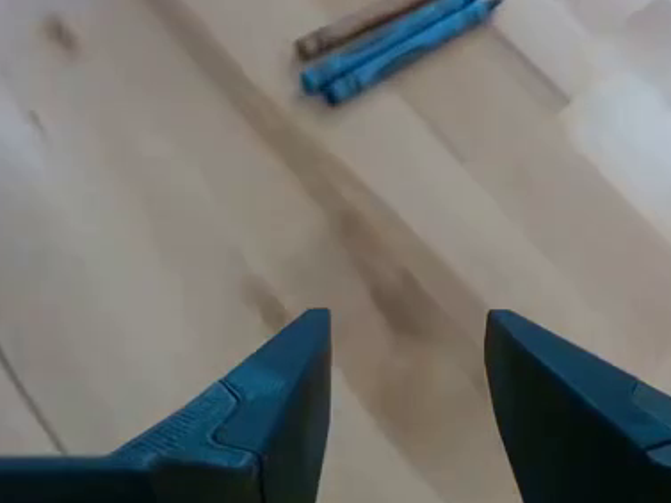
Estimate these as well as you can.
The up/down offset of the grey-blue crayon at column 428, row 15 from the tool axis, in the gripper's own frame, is 60 mm up.
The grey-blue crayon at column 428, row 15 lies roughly 178 mm from the fingertips.
